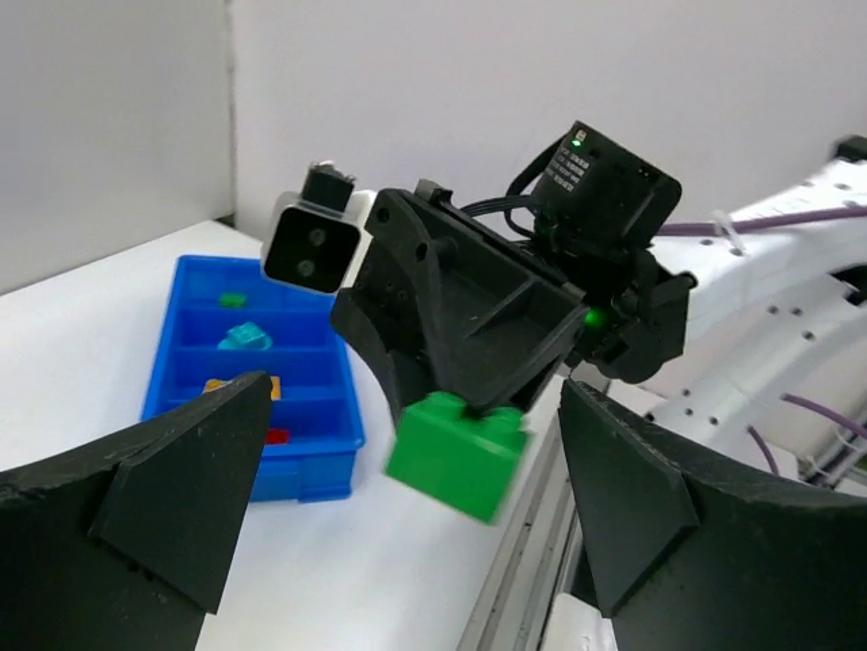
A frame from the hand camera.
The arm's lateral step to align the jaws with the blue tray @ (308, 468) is 113mm to the left.
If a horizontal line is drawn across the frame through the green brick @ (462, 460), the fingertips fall above it.
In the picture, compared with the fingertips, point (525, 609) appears lower.
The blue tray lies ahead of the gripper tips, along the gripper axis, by 134mm.
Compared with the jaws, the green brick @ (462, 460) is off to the right.
